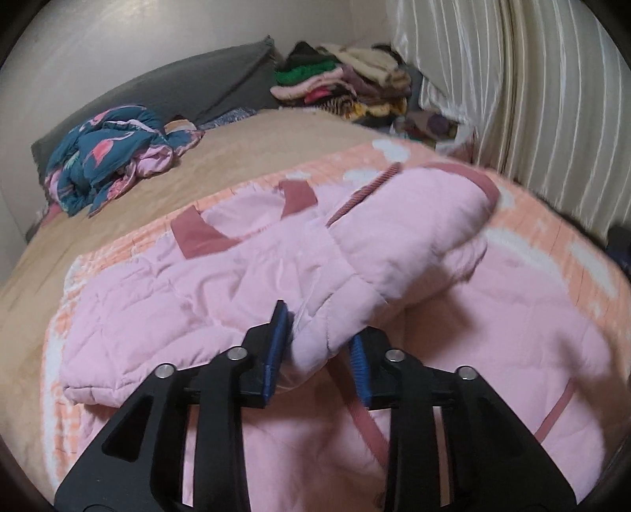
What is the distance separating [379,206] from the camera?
0.122 meters

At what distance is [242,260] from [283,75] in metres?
1.746

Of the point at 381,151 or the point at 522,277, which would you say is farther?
the point at 381,151

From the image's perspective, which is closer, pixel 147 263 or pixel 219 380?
pixel 219 380

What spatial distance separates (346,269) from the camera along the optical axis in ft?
0.359

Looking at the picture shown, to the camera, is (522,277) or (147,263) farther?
(147,263)

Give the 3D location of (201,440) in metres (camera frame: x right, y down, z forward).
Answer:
(-0.028, 0.046, 0.040)

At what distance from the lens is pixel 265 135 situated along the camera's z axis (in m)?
0.898

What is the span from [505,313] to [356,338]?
0.188 metres

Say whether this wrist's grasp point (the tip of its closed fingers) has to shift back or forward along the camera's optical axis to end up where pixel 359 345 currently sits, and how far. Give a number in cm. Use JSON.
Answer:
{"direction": "back", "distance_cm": 4.3}

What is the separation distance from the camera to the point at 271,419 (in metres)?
0.143

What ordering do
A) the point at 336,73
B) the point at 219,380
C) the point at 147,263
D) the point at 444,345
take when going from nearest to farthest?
the point at 219,380
the point at 444,345
the point at 147,263
the point at 336,73

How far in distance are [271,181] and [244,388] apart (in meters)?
0.504

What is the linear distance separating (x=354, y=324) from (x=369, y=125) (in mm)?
1637

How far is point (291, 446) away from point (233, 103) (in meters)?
1.908

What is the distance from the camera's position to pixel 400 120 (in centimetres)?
141.3

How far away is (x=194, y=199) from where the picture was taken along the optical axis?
0.519 meters

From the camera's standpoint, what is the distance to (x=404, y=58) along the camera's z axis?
132.0 centimetres

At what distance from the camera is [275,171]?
57.6 cm

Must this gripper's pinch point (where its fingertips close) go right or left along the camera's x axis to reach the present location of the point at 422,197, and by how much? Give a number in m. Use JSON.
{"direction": "right", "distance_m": 0.053}

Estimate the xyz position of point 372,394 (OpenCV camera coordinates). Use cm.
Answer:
(1.7, 4.5, 6.4)

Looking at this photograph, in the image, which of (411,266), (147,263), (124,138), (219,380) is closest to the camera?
(219,380)

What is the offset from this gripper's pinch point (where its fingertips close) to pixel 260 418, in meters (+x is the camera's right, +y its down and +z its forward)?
(-0.040, 0.089, 0.013)

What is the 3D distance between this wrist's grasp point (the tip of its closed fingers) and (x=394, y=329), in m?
0.093

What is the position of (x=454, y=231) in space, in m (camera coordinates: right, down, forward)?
(0.062, -0.008, 0.096)

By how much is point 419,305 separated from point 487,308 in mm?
73

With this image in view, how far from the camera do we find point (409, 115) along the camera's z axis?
1370 mm
